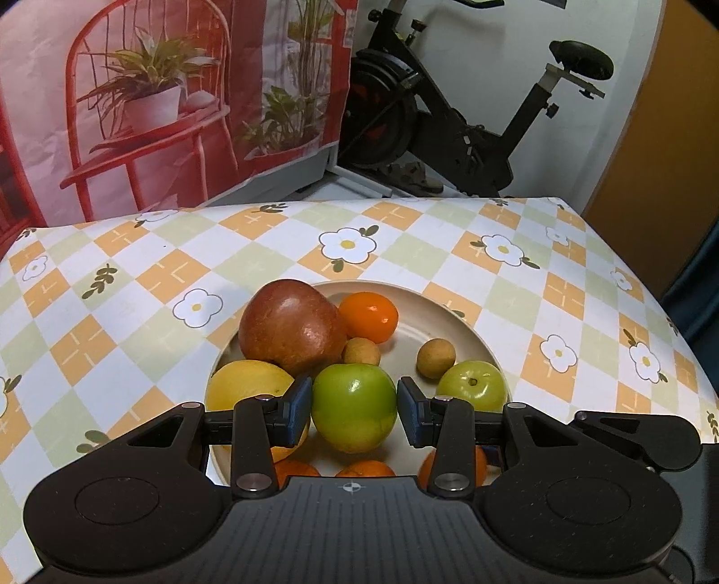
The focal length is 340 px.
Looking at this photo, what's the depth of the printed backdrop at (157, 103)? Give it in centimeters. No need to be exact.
54 centimeters.
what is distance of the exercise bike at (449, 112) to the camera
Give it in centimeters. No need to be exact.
90 centimeters.
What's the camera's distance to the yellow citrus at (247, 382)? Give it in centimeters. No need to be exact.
16 centimeters.
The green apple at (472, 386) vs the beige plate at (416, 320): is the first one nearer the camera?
Yes.
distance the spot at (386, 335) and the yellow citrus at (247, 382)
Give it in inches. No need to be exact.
4 inches.
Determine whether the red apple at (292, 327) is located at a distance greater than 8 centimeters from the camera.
Yes.
